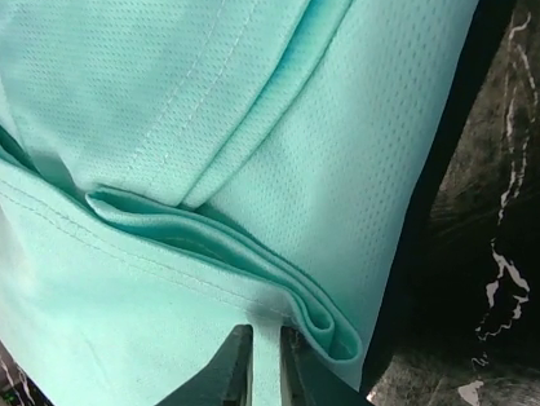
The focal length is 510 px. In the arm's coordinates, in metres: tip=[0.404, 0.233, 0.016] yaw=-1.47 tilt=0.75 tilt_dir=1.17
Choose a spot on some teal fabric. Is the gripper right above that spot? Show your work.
Teal fabric: at (195, 132)
Spot straight below the gripper: (266, 335)
Error right in the picture ≈ -0.015 m
Error up in the picture ≈ 0.059 m
Picture right, in the arm's axes = (cos(yaw), sin(yaw)) = (cos(-1.47), sin(-1.47)) = (0.101, -0.995)
Picture up, in the arm's axes = (-sin(yaw), cos(yaw)) = (0.995, 0.101)
Move = error right * picture right + error up * picture up = -0.015 * (0.101, -0.995) + 0.059 * (0.995, 0.101) = (0.057, 0.021) m
Target = tip + move = (0.404, 0.233) + (0.057, 0.021) = (0.461, 0.254) m
Distance to move = sqrt(0.057^2 + 0.021^2) = 0.061 m
Lined up (within 0.02 m)? 0.061 >= 0.02, so no
